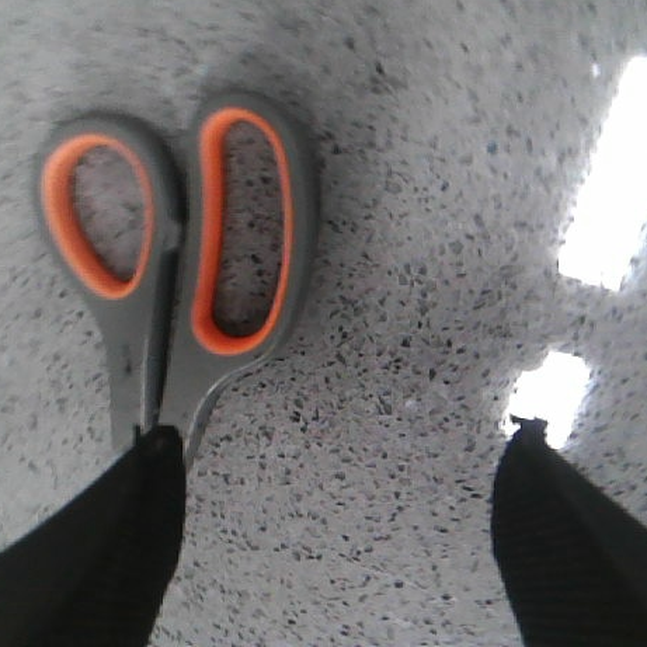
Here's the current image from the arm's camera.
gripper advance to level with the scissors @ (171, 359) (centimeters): 7.5
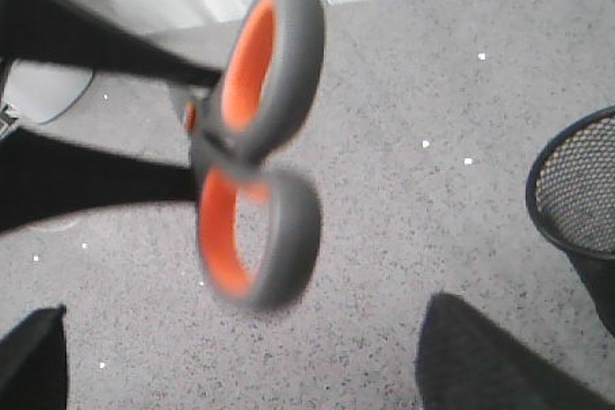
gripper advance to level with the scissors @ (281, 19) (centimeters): 6.6
